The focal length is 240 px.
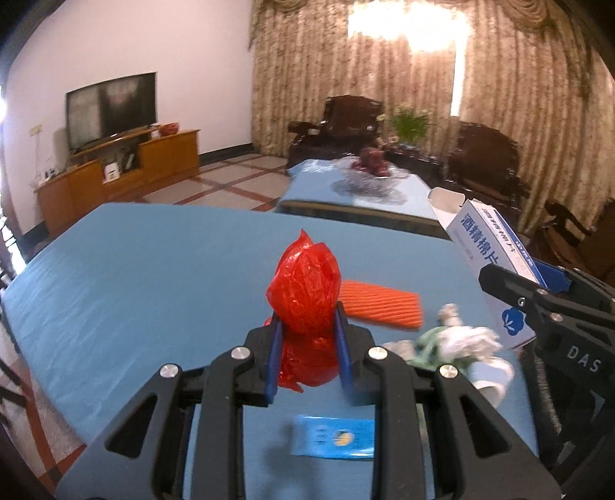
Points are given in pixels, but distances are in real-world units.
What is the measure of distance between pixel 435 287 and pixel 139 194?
2.73 m

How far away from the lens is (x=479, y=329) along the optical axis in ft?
0.75

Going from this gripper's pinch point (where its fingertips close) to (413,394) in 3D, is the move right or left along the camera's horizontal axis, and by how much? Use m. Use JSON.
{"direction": "right", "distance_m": 0.030}

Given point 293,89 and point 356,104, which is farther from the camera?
point 293,89

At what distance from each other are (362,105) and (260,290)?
9.049 feet

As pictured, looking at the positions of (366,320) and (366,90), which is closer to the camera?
(366,320)

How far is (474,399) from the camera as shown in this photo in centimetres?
4.8

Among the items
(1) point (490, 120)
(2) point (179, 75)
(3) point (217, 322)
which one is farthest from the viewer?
(2) point (179, 75)

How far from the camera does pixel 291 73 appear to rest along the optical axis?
2734 millimetres

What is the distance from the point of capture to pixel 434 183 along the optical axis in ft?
6.35

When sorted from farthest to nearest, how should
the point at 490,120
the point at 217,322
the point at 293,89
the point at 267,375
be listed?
the point at 293,89 → the point at 490,120 → the point at 217,322 → the point at 267,375

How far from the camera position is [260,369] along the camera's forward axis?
0.07 meters

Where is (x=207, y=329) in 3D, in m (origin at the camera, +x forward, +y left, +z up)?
(0.289, 0.138, -0.105)

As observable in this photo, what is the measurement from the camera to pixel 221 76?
8.540 feet

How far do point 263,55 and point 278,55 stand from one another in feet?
1.03

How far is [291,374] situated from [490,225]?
0.15m

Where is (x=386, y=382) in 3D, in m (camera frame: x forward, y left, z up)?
(0.061, -0.023, -0.039)

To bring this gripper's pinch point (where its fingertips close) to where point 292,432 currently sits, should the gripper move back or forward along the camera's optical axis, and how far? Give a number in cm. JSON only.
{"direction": "forward", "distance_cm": 5.8}

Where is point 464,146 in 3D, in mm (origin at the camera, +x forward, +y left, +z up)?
(1908, -1630, 1112)

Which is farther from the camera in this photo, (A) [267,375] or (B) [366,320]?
(B) [366,320]

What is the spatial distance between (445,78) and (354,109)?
3.915 ft

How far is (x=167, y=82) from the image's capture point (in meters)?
1.96

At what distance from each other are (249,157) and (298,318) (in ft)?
12.51

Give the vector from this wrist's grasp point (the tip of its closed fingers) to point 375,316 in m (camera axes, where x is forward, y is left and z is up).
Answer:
(0.183, -0.092, -0.054)

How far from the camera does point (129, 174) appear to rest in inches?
74.05

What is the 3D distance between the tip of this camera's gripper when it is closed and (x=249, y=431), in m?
0.17

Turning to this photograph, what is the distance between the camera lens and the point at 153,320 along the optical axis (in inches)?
11.28
